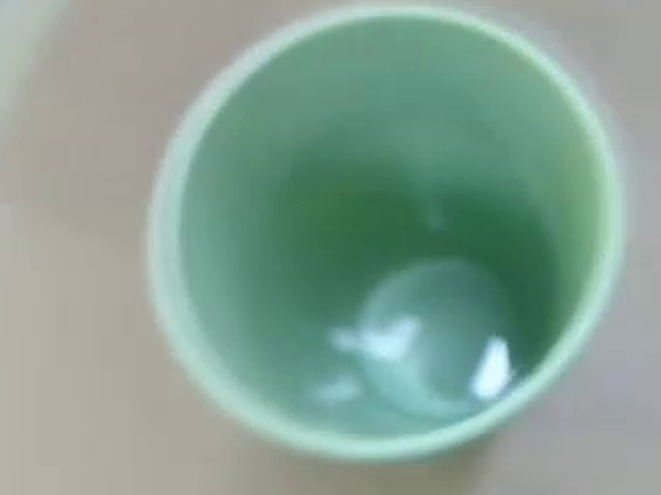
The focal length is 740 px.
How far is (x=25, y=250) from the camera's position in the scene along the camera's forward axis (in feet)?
1.087

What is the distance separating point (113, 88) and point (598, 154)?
27.0 cm

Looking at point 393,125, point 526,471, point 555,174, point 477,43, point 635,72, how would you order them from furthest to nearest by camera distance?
point 635,72, point 526,471, point 393,125, point 555,174, point 477,43

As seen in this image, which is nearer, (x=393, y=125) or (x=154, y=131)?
(x=393, y=125)

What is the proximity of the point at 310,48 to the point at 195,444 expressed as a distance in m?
0.190

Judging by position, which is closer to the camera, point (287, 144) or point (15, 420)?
point (287, 144)

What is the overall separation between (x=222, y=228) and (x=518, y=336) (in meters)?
0.152

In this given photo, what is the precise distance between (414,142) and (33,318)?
0.690 ft

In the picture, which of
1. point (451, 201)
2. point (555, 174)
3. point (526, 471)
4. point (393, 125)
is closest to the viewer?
point (555, 174)

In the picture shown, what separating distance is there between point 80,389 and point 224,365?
198 mm

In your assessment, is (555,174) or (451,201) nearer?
(555,174)

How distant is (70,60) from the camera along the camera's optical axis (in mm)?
357

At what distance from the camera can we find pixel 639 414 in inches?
10.19

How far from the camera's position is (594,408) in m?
0.263

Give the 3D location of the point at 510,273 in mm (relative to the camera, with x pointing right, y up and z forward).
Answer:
(65, -9, 267)

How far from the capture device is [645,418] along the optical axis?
0.258 m

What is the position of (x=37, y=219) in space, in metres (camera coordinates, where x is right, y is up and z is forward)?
(-0.137, 0.015, 0.334)

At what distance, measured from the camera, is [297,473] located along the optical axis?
280 millimetres

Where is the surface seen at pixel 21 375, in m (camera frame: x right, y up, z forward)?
(-0.140, -0.054, 0.315)

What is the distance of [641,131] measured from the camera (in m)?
0.288

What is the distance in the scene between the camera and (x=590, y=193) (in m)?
0.141

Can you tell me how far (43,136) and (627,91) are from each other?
268 millimetres

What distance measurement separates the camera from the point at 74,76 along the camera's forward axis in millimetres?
353
